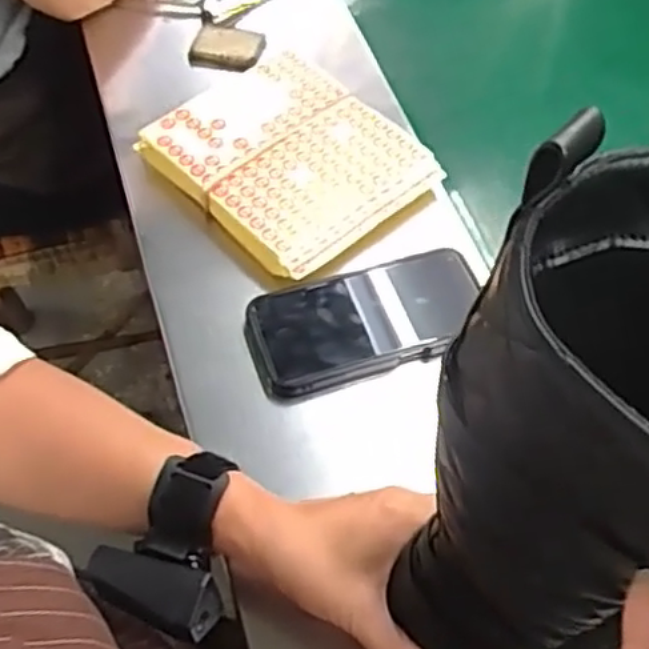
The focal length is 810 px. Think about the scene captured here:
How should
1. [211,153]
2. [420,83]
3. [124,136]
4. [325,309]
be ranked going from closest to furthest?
1. [325,309]
2. [211,153]
3. [124,136]
4. [420,83]

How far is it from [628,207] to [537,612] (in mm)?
154

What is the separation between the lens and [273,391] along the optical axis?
21.55 inches

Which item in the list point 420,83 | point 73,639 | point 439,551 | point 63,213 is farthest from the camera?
point 420,83

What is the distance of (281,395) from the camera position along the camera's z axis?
542 millimetres

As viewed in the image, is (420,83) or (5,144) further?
(420,83)

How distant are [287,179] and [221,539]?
0.983ft

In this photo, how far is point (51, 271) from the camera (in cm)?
91.6

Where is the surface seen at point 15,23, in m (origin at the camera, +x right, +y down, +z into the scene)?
(-0.286, -0.278, 0.771)

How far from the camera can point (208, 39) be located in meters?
0.730

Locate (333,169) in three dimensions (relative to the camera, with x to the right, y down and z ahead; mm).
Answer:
(7, -117, 622)

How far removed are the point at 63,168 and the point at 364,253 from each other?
1.213 feet

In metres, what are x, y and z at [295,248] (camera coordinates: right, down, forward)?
(-0.021, -0.054, 0.588)

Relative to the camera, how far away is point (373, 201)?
0.614 m

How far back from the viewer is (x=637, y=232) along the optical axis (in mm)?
208

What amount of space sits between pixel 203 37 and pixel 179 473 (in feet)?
1.486

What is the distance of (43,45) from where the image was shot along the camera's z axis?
0.780m

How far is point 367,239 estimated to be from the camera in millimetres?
612

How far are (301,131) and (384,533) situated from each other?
358mm

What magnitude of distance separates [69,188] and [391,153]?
367mm

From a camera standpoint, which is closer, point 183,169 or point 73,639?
point 73,639

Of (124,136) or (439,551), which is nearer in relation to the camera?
(439,551)

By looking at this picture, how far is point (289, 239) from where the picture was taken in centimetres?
59.2
